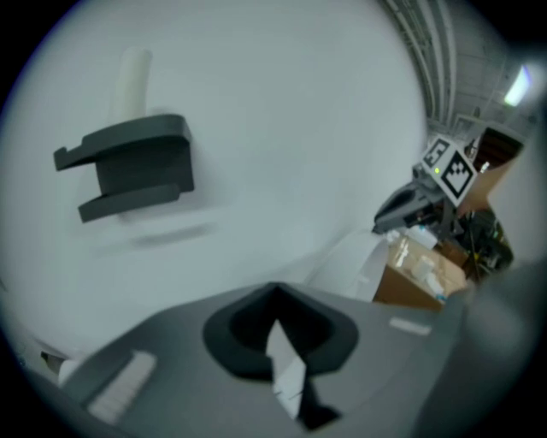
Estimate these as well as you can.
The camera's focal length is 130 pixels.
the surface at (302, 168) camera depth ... 28.8 centimeters
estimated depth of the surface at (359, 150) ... 37.2 centimeters
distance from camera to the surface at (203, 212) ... 21.9 centimeters
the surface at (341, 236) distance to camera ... 54.5 centimeters
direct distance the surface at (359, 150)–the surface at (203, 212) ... 50.7 centimeters
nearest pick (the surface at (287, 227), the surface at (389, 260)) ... The surface at (287, 227)
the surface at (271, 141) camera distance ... 22.6 centimeters
